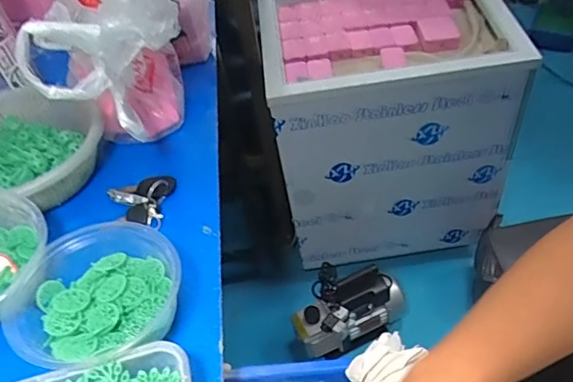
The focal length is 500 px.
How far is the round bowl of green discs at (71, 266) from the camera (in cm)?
43.0
